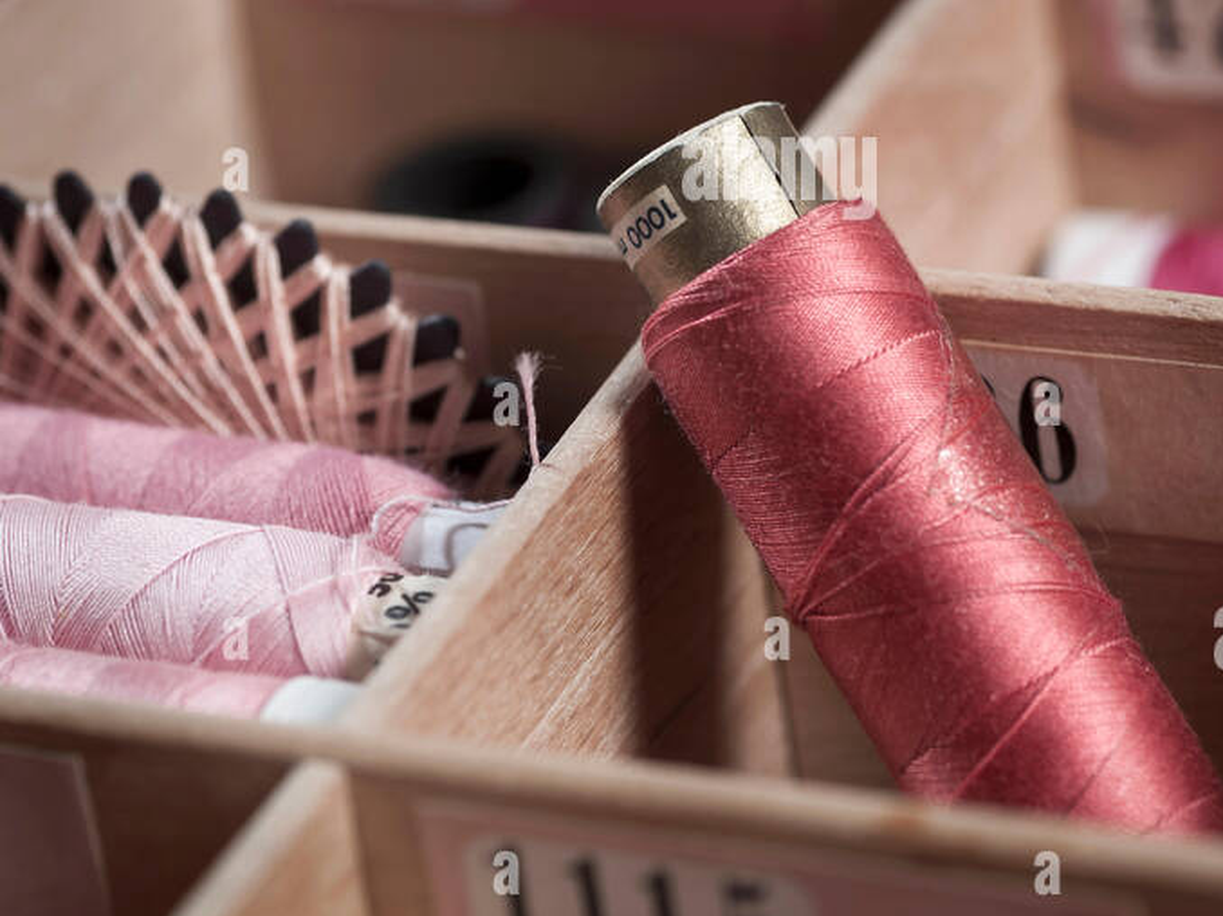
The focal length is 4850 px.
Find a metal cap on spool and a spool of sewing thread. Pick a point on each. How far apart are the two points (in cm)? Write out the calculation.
Metal cap on spool: at (709, 193), depth ≈ 34.0 cm
Spool of sewing thread: at (893, 489), depth ≈ 33.7 cm
Offset across the image ≈ 2.4 cm
Depth offset = 34.0 - 33.7 = 0.3 cm
Total distance = √(offset across the image² + depth offset²) = √(2.4² + 0.3²) = 2.4 cm
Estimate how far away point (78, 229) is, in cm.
36.8
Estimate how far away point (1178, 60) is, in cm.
41.3
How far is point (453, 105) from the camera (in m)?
0.45
